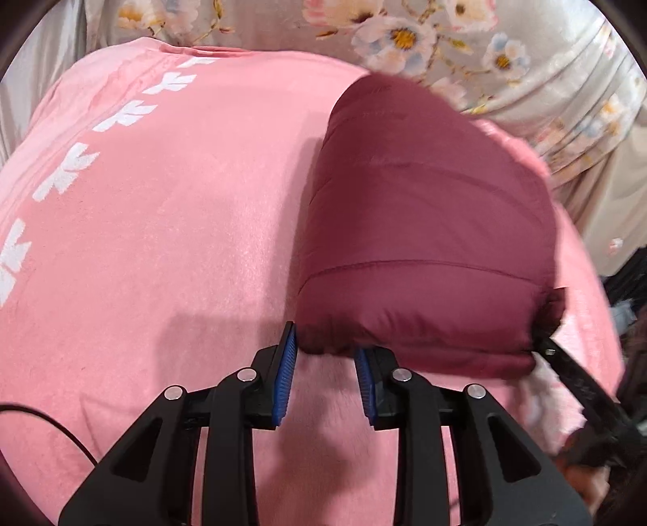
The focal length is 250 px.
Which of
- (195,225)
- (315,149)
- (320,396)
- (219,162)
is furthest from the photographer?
(315,149)

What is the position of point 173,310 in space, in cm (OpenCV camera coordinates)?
(-9.9, 3.2, 14.0)

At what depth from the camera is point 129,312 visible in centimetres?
12.9

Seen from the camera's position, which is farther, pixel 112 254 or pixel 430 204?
pixel 112 254

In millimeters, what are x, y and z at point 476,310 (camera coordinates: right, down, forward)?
(76, 24, 105)

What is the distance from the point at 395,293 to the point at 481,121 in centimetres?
79.9

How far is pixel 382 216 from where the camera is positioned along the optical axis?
119 mm

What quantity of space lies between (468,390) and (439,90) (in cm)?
79.5

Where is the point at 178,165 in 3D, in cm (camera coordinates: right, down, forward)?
(-15.3, -10.3, 21.7)

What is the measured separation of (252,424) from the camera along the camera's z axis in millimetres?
65

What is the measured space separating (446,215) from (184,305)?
0.167 m

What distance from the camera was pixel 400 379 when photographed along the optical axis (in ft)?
0.241

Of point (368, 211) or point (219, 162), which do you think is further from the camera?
point (219, 162)

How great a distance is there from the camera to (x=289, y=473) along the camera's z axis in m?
0.101

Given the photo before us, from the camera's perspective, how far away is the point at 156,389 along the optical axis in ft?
0.360

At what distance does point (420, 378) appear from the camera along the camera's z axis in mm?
73

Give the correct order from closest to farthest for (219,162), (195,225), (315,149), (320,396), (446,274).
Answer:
1. (446,274)
2. (320,396)
3. (195,225)
4. (219,162)
5. (315,149)

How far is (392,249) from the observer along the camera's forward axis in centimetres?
11.2

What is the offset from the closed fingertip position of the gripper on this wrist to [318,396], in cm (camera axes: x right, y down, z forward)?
(-0.3, 4.5, 0.2)

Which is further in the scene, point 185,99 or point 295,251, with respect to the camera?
point 185,99

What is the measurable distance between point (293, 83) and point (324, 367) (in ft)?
1.602

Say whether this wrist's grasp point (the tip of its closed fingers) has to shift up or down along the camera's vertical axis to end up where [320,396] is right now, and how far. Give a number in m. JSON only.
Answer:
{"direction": "down", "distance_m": 0.045}

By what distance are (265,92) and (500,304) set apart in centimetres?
45.6

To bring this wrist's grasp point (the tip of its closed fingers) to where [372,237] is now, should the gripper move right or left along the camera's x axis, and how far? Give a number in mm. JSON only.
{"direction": "right", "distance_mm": 24}

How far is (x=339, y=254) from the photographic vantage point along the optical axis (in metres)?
0.117

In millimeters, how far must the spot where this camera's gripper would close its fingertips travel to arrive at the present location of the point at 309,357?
29

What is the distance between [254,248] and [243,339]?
0.227ft
